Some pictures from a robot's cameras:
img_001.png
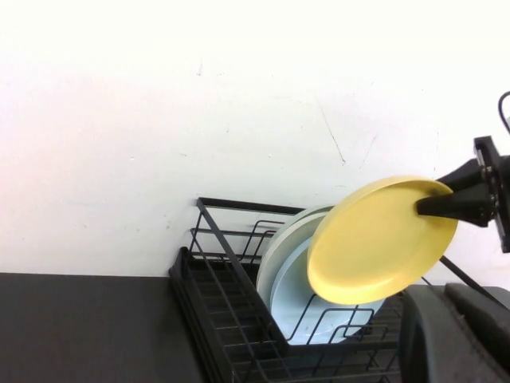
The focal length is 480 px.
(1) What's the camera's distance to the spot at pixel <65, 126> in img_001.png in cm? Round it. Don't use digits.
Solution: fifty-seven centimetres
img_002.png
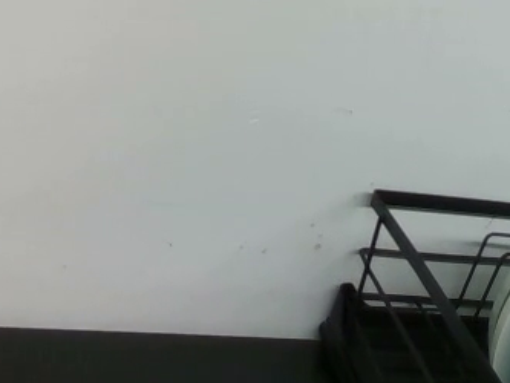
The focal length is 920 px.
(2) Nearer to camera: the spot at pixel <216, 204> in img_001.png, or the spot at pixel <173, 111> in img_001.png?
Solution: the spot at pixel <173, 111> in img_001.png
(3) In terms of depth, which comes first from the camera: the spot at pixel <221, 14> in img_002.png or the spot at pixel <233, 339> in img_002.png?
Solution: the spot at pixel <221, 14> in img_002.png
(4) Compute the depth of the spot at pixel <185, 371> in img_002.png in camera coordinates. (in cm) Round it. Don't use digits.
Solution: sixty-seven centimetres
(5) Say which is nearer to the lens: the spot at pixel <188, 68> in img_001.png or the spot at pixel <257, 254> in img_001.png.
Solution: the spot at pixel <188, 68> in img_001.png
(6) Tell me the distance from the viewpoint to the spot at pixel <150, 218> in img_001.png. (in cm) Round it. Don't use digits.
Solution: sixty-eight centimetres
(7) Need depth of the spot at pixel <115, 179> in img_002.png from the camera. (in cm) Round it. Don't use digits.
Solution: sixty-five centimetres
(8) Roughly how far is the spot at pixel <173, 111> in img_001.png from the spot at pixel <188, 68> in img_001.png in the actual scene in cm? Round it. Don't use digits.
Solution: six centimetres
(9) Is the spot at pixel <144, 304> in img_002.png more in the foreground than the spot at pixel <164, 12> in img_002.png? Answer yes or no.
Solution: no
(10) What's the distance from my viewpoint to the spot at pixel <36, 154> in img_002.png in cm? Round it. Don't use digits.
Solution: sixty-three centimetres
